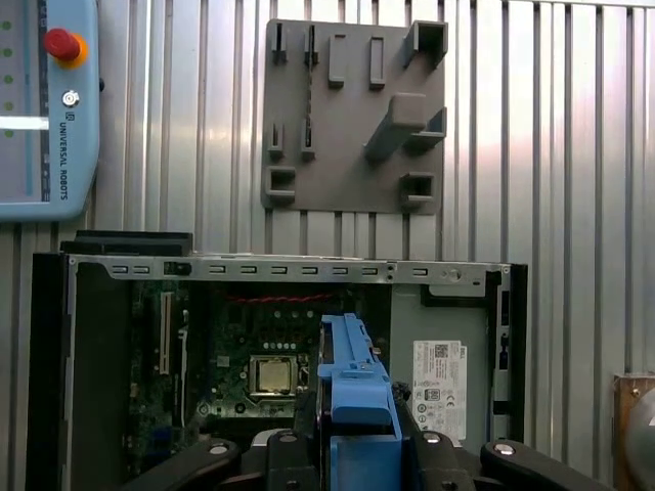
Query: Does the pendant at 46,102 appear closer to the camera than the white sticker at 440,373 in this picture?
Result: No
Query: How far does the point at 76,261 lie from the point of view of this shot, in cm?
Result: 28.8 cm
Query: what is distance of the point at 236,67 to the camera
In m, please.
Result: 0.460 m
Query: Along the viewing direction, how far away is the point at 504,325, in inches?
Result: 12.1 in
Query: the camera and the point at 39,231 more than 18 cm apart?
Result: Yes
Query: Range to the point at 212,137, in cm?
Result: 45.6 cm
